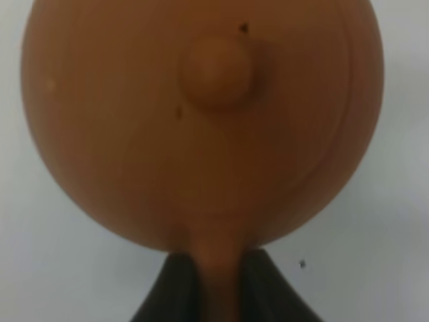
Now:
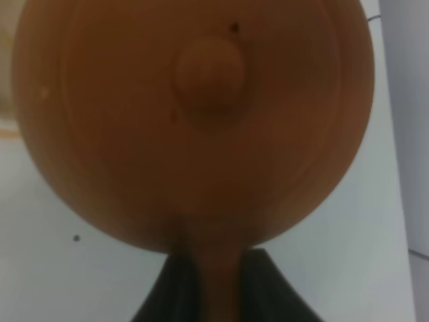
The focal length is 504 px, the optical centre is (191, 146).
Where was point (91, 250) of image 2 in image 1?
[306, 285]
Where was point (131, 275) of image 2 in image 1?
[345, 316]
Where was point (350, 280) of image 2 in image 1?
out of view
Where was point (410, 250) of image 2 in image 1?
out of view
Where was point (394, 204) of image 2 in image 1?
out of view
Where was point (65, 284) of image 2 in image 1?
hidden
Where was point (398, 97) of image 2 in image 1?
out of view
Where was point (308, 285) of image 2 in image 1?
out of view
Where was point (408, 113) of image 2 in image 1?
out of view
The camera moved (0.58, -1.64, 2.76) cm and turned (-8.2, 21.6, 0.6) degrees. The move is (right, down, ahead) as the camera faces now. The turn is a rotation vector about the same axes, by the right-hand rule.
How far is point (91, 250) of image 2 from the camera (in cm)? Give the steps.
Same point in image 1: (306, 285)
Lens distortion: small
Without the rotation = (306, 285) rotated by (8.2, -21.6, -0.6) degrees = (114, 208)
Parallax in y = 208 − 250 = -42 px
Pixels from centre = 208 − 146 = 62 px
Depth = (focal length × move down − pixels from centre × move ahead) ÷ parallax = (504 × (-1.64) − 62 × 2.76) ÷ (-42) = (-826.56 − 171.12) ÷ (-42) = -997.68 ÷ (-42) = 23.8 cm
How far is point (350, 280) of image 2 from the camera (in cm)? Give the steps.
Same point in image 1: out of view, so can't triangulate
Depth ≈ 32.2 cm
